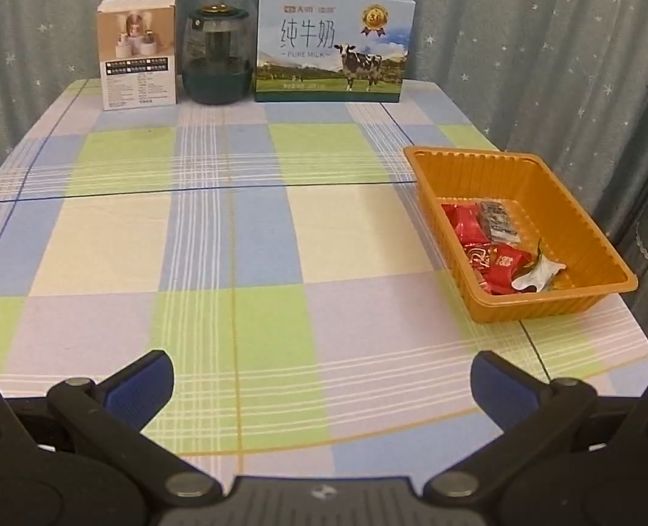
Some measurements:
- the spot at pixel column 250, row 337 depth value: 41 cm
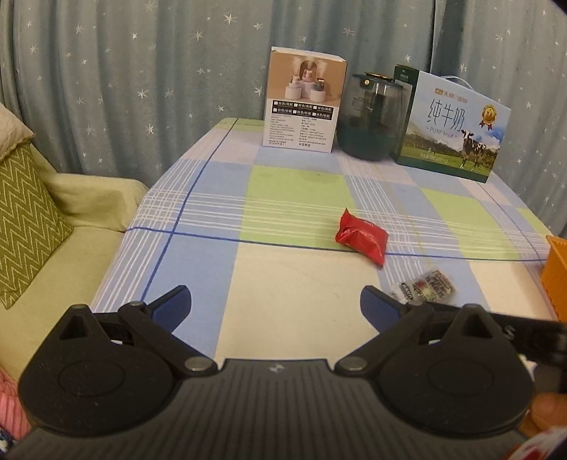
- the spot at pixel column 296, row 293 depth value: 24 cm
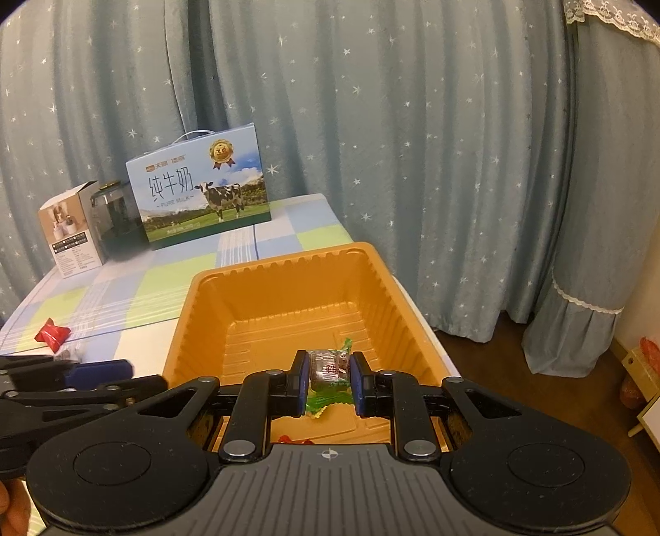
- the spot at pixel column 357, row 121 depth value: 74 cm
